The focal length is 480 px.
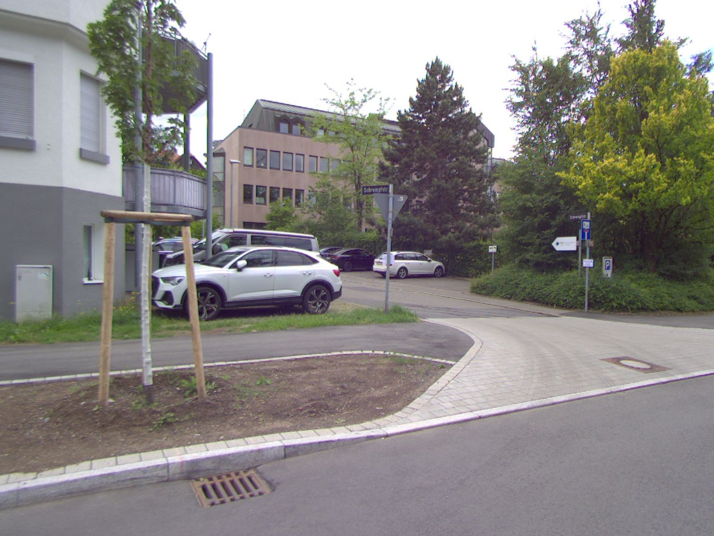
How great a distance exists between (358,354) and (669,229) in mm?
16344

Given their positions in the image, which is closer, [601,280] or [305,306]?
[305,306]

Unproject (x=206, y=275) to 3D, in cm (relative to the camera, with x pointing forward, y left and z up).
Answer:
(1023, 310, -15)

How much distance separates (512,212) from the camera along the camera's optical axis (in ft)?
65.0

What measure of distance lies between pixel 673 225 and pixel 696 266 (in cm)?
236

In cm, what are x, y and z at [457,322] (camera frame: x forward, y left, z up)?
(1067, -225, -116)

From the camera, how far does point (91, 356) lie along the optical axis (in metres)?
6.50

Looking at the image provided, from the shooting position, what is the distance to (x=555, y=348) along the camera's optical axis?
795 cm

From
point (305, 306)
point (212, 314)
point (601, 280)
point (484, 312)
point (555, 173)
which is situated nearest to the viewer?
point (212, 314)

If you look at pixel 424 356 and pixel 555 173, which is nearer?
pixel 424 356

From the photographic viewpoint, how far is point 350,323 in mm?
9701

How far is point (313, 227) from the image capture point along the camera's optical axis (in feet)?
129

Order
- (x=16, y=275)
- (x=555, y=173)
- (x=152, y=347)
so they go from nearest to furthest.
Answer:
(x=152, y=347) < (x=16, y=275) < (x=555, y=173)

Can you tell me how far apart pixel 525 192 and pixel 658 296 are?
5.71 m

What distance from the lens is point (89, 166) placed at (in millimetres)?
10118

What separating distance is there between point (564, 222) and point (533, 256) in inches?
72.3

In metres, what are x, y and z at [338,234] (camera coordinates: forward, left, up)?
(38.73, 1.48, 2.54)

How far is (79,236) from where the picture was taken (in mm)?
10374

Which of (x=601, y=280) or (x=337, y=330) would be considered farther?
(x=601, y=280)

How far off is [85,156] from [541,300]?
1413 cm

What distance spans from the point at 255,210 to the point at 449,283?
105ft

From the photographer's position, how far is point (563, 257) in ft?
58.6

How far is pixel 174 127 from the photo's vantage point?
4975mm
